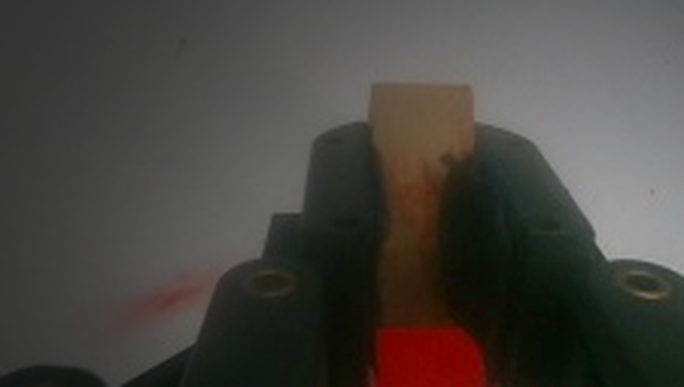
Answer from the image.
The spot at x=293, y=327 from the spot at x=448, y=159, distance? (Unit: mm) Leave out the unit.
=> 47
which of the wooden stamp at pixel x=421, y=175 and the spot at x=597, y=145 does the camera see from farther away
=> spot at x=597, y=145
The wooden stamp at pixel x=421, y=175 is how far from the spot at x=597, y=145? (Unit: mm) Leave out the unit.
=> 158
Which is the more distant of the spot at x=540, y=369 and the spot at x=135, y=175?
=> spot at x=135, y=175
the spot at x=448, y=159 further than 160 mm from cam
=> no
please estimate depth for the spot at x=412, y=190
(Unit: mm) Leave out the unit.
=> 102
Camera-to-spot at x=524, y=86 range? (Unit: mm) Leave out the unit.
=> 244
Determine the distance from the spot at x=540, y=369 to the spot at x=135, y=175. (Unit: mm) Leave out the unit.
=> 159
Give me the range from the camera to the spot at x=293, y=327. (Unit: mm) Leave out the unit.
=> 67
